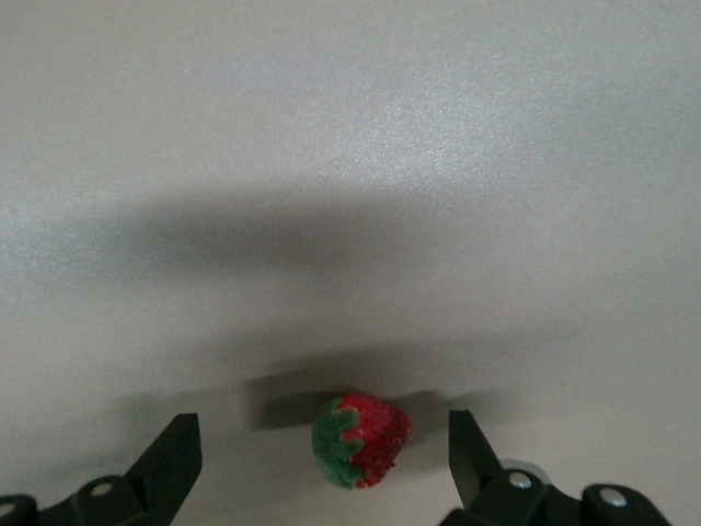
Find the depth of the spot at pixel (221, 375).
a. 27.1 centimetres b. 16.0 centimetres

b. 16.0 centimetres

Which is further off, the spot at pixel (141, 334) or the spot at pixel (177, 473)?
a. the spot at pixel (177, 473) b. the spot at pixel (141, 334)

b. the spot at pixel (141, 334)

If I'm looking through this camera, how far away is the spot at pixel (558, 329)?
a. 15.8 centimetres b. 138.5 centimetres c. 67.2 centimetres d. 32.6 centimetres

a. 15.8 centimetres

